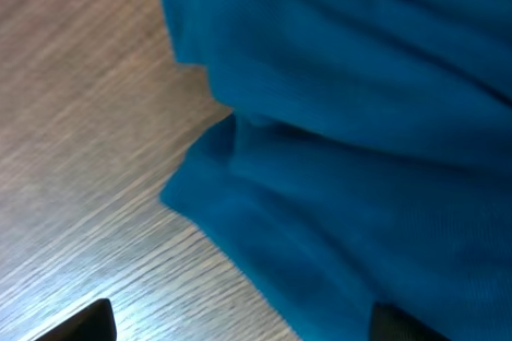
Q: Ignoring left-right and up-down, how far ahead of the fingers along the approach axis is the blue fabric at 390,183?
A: The blue fabric at 390,183: 4 cm.
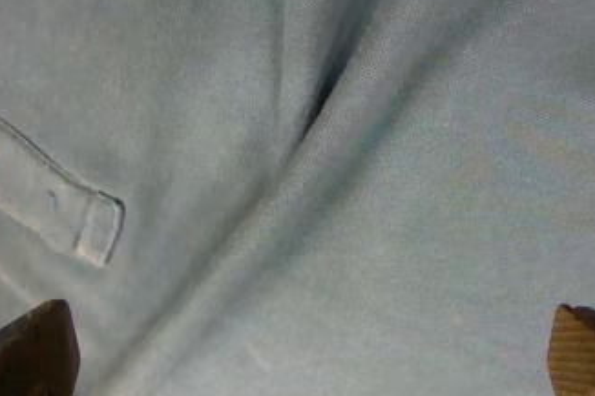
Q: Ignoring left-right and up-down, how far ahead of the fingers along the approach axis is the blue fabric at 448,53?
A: The blue fabric at 448,53: 10 cm.
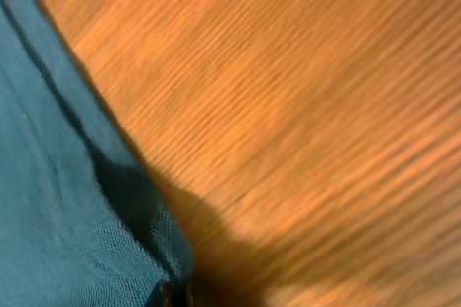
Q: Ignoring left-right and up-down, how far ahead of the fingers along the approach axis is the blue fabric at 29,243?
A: The blue fabric at 29,243: 3 cm.
